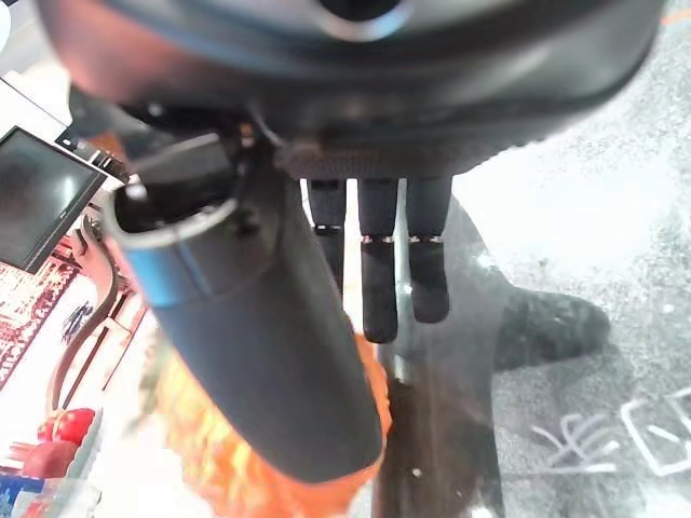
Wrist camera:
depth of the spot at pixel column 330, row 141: 53 millimeters
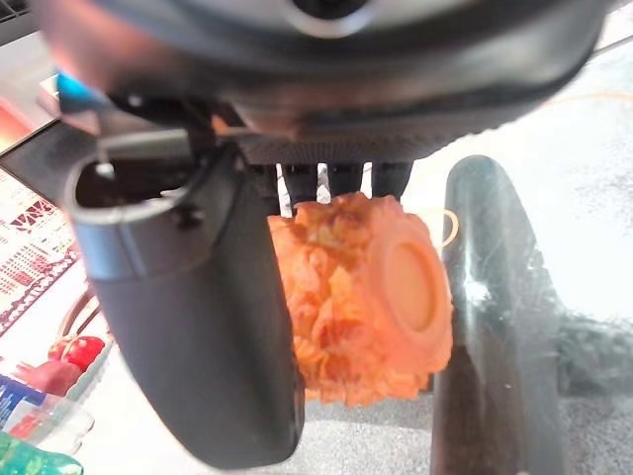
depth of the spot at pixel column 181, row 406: 67 millimeters
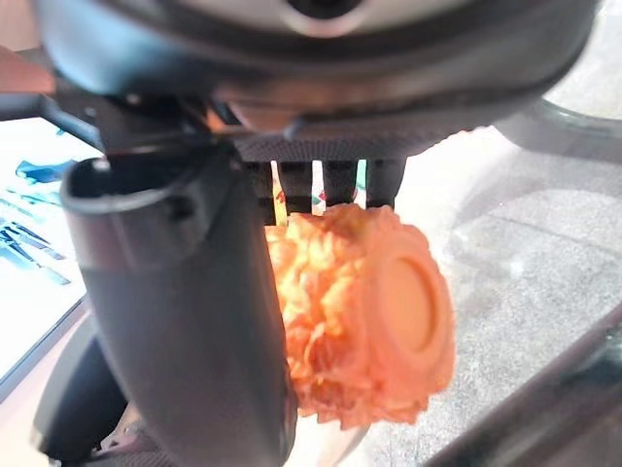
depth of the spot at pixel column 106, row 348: 66 millimeters
